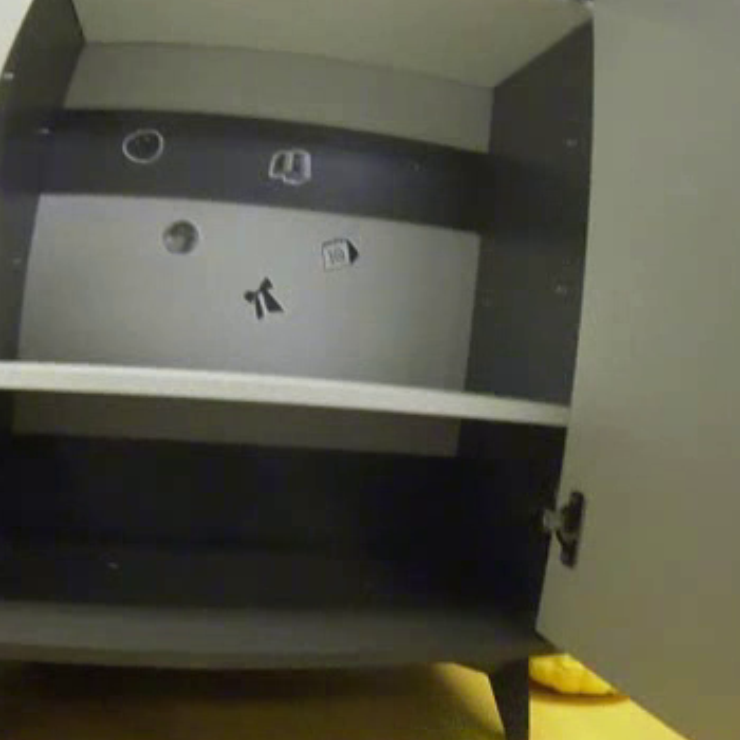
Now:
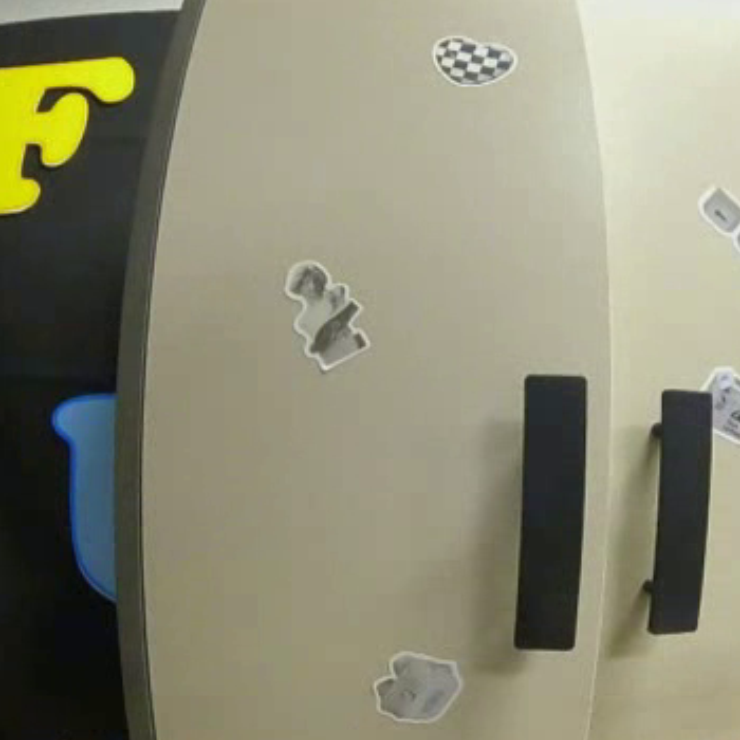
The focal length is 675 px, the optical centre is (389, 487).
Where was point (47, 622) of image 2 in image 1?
out of view
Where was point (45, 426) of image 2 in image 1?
out of view
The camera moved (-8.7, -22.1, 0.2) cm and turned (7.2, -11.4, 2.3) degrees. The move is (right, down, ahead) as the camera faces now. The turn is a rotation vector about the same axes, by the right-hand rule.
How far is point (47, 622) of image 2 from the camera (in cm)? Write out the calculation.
Match in image 1: out of view, so can't triangulate
Estimated depth ≈ 82.2 cm
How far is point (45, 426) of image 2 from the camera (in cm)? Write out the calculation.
Match in image 1: out of view, so can't triangulate
Estimated depth ≈ 83.4 cm
